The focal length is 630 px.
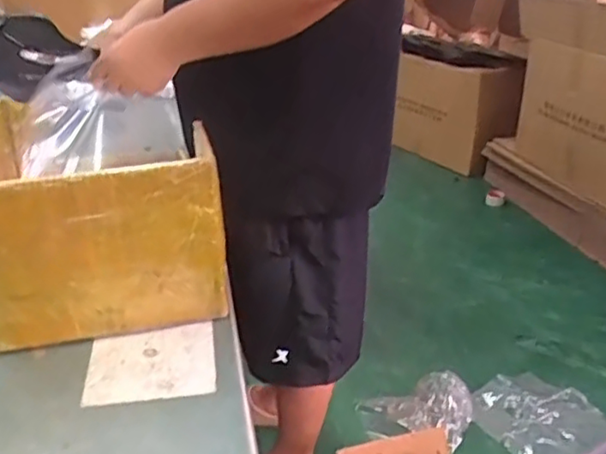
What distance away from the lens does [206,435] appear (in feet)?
2.150

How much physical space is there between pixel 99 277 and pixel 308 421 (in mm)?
775

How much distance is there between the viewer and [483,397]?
1.846 metres

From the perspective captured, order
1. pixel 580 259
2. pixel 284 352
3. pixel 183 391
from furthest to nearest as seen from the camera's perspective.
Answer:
1. pixel 580 259
2. pixel 284 352
3. pixel 183 391

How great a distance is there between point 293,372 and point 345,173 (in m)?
0.423

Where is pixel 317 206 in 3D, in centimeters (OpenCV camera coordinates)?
(2.4, -3.5, 104.9)

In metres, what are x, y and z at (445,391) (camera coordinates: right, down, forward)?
(0.390, 0.450, 1.739)

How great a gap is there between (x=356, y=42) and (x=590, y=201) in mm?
1923

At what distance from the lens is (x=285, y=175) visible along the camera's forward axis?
1000mm

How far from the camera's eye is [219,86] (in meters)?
0.906

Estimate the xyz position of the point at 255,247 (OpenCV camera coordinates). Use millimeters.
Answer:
(-82, 34, 1077)

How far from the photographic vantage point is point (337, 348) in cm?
120.9

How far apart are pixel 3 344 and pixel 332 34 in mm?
573

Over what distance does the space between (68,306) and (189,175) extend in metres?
0.222

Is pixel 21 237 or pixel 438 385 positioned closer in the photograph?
pixel 21 237

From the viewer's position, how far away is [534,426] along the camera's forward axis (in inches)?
68.19

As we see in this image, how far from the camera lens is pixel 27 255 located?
72.3cm

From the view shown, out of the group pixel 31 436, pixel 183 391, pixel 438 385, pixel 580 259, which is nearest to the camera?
pixel 31 436

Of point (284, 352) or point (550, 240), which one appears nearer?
point (284, 352)

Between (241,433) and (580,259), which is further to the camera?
(580,259)

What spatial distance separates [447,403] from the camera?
173.0 cm

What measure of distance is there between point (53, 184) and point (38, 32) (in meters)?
0.337

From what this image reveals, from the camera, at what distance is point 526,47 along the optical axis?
257.0 cm
